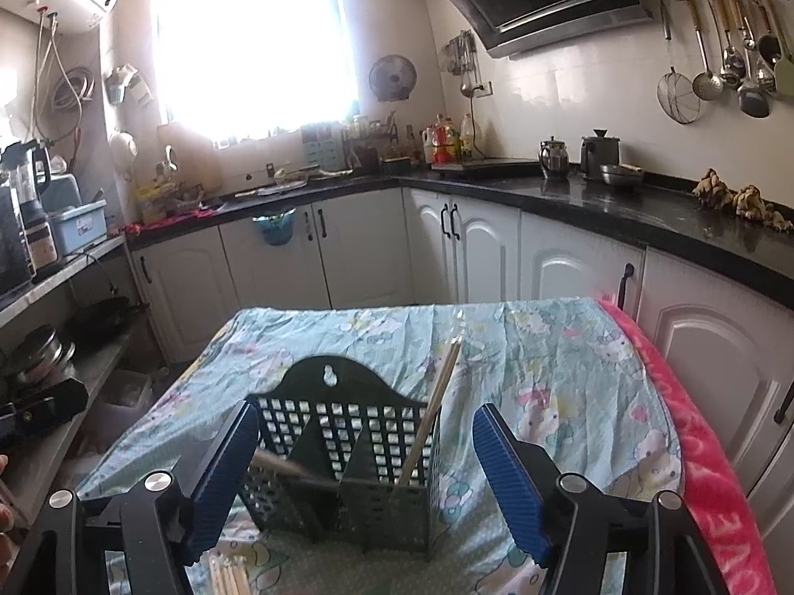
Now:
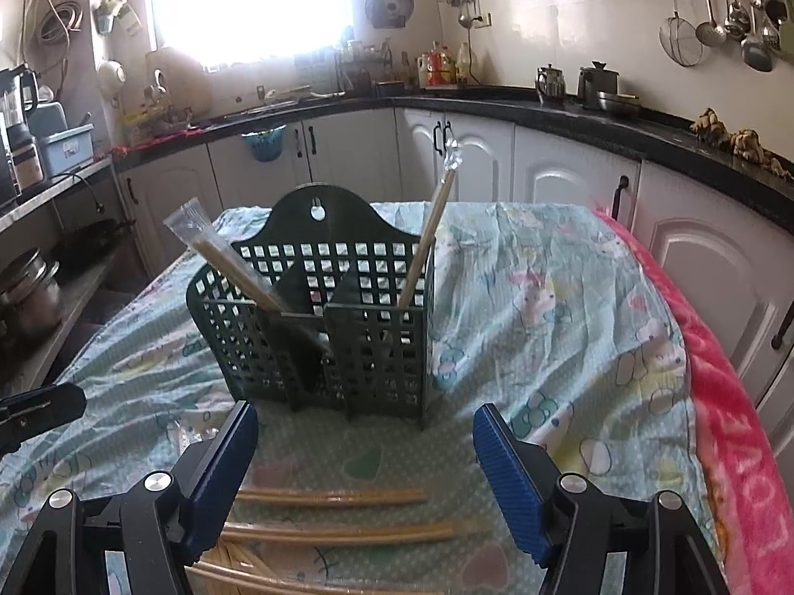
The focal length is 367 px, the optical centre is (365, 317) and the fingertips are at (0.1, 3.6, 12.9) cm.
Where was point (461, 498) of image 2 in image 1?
out of view
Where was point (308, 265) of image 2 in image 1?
[323, 420]
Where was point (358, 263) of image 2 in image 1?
[369, 422]
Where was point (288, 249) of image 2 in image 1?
[304, 406]
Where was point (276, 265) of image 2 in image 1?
[292, 417]
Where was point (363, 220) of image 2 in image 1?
[372, 386]
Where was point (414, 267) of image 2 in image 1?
[422, 433]
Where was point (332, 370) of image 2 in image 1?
[346, 515]
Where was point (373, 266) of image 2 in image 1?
[383, 426]
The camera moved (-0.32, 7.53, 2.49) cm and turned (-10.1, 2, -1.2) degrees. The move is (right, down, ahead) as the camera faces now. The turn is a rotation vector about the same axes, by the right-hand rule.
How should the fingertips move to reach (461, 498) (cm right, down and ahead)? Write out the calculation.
In image 1: out of view, so can't triangulate
Depth by eye ≈ 21.3 cm
Right of the camera ≈ 6.3 cm
Down from the camera ≈ 11.8 cm
From the fingertips = (right, down, depth) − fingertips = (6.3, 11.8, 21.3) − (0.1, 3.6, 12.9) = (6.2, 8.2, 8.4) cm
Would the fingertips close on that exact spot? no
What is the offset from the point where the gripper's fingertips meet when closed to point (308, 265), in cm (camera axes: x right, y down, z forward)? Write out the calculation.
In image 1: (323, 420)
Lens distortion: small
Without the rotation = (323, 420) rotated by (10.1, -2, 1.2) degrees = (310, 352)
Disparity in y = 352 − 265 = 87 px
Pixels from centre = 352 − 317 = 35 px
Depth = (focal length × move down − pixels from centre × move ahead) / disparity = (367 × 7.53 − 35 × 2.49) / 87 = (2763.51 − 87.15) / 87 = 2676.36 / 87 = 30.8 cm
Right of the camera = (x − centre x) × depth / focal length = (308 − 365) × 30.8 / 367 = -4.8 cm
Down from the camera = (y − centre y) × depth / focal length = (265 − 317) × 30.8 / 367 = -4.4 cm
From the fingertips = (right, down, depth) − fingertips = (-4.8, -4.4, 30.8) − (0.1, 3.6, 12.9) = (-4.9, -8.0, 17.9) cm
Would the fingertips close on that exact spot? no
